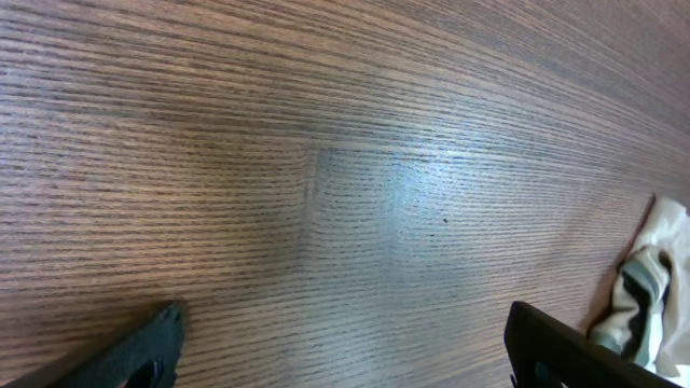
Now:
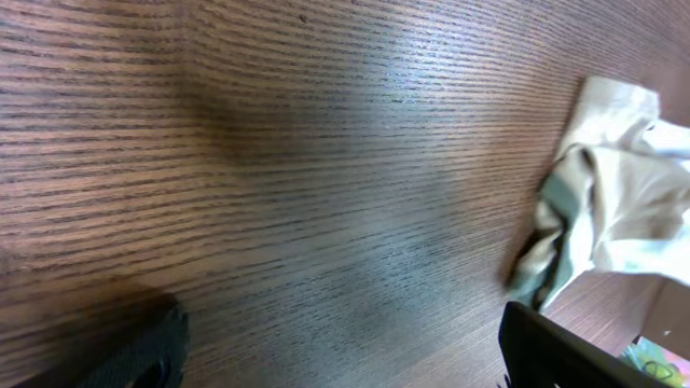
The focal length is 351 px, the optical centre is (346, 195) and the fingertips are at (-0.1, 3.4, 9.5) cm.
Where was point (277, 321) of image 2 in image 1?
out of view
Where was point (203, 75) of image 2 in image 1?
[393, 259]
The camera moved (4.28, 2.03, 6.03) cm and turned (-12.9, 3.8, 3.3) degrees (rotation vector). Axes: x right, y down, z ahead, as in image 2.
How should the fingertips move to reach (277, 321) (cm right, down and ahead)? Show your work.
Same point in image 1: out of view, so can't triangulate
Estimated depth ≈ 11.9 cm
Right of the camera = (x - centre x) × depth / focal length = (277 - 346) × 11.9 / 351 = -2.3 cm
Down from the camera = (y - centre y) × depth / focal length = (321 - 195) × 11.9 / 351 = 4.3 cm
Offset = (right, down, depth) - fingertips = (-2.3, 4.3, 11.9) - (-0.1, 3.4, 9.5) = (-2.2, 0.9, 2.4) cm
Would the fingertips close on that exact spot? no
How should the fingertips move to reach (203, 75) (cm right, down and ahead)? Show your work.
Same point in image 1: (393, 259)
Lens distortion: small
Without the rotation = (393, 259) rotated by (12.9, -3.8, -3.3) degrees = (370, 177)
Parallax in x = 370 - 203 = 167 px
Pixels from centre = 370 - 346 = 24 px
Depth = (focal length × move right - pixels from centre × move ahead) / parallax = (351 × 4.28 - 24 × 6.03) / 167 = (1502.28 - 144.72) / 167 = 1357.56 / 167 = 8.1 cm
Right of the camera = (x - centre x) × depth / focal length = (203 - 346) × 8.1 / 351 = -3.3 cm
Down from the camera = (y - centre y) × depth / focal length = (75 - 195) × 8.1 / 351 = -2.8 cm
Offset = (right, down, depth) - fingertips = (-3.3, -2.8, 8.1) - (-0.1, 3.4, 9.5) = (-3.2, -6.2, -1.4) cm
Would the fingertips close on that exact spot? no
